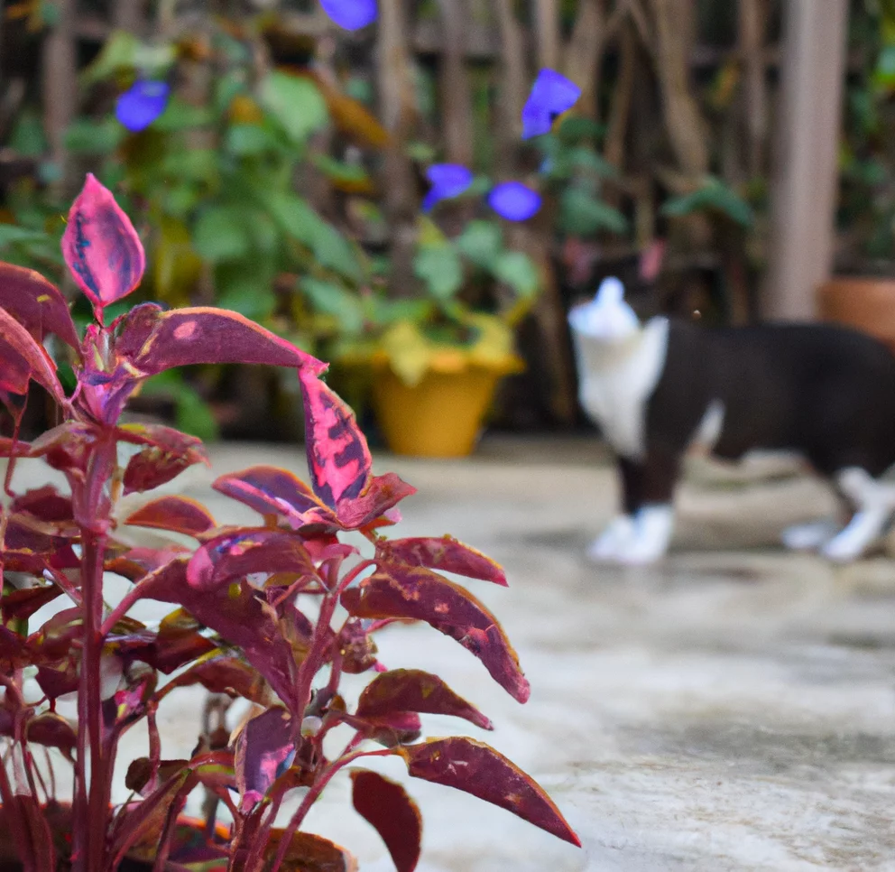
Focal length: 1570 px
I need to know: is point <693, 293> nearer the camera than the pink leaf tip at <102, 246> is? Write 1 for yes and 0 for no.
0
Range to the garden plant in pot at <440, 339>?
1.78 m
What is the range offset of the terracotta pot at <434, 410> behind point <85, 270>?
1.25 m
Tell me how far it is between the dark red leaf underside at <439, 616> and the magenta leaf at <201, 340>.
0.12 m
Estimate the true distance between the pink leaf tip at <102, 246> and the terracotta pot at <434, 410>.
1.26 m
